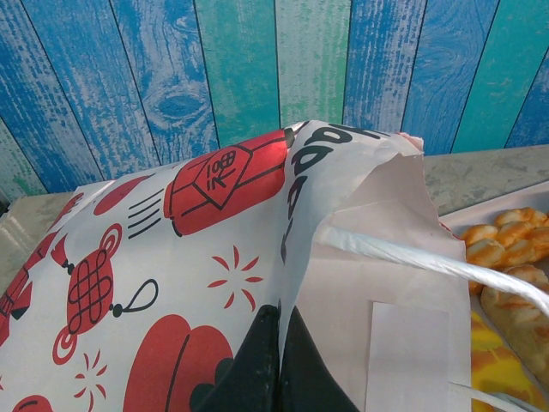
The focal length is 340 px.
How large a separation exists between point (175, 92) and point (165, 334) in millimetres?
400

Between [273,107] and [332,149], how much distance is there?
1.301 ft

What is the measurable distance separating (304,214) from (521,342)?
30.2 centimetres

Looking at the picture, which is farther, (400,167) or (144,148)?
(144,148)

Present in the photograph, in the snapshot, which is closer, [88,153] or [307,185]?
[307,185]

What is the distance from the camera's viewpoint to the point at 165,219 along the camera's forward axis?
14.7 cm

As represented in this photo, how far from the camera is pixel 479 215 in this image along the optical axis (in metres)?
0.427

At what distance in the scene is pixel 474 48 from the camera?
1.491 ft

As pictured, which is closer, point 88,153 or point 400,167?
point 400,167

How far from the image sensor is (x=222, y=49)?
428mm

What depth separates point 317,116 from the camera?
19.63 inches

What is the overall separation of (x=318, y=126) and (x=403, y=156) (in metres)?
0.032

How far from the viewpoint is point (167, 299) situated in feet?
0.437

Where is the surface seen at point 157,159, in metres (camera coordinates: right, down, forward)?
(-0.184, -0.073, 0.518)

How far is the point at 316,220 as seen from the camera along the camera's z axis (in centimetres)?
9.2

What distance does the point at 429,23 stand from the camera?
1.410 ft

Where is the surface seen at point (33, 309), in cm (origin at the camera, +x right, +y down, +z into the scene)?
(-12.1, 5.1, 16.4)
